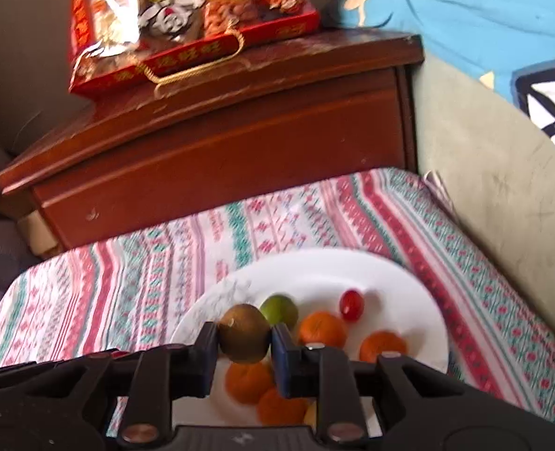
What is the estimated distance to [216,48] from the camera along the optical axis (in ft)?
1.551

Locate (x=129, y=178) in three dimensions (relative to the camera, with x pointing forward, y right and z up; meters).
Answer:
(0.347, -0.157, 0.052)

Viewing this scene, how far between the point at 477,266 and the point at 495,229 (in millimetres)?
57

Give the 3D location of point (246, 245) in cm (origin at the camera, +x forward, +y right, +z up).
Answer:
(35.8, -3.2, -2.1)

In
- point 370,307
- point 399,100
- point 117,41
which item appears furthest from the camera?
point 117,41

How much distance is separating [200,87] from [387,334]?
0.259m

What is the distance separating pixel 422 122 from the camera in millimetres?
366

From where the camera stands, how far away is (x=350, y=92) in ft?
1.113

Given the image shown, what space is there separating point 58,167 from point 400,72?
379 mm

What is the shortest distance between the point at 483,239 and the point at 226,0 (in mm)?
446

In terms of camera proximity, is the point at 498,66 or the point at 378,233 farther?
the point at 378,233

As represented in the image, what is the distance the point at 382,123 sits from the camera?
1.198 feet

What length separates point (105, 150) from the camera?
1.062 feet

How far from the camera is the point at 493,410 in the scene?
0.055 metres

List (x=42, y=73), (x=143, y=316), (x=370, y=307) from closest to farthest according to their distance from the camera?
(x=370, y=307)
(x=143, y=316)
(x=42, y=73)

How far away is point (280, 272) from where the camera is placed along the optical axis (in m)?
0.303

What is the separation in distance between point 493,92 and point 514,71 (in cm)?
3.5

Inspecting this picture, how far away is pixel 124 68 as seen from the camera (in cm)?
45.9

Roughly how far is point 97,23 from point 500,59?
1.747ft

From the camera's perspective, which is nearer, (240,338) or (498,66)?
(240,338)

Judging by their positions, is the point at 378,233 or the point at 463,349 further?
the point at 378,233

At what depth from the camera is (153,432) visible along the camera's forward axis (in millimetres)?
53

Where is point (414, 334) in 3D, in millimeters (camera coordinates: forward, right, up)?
(221, 96, -73)
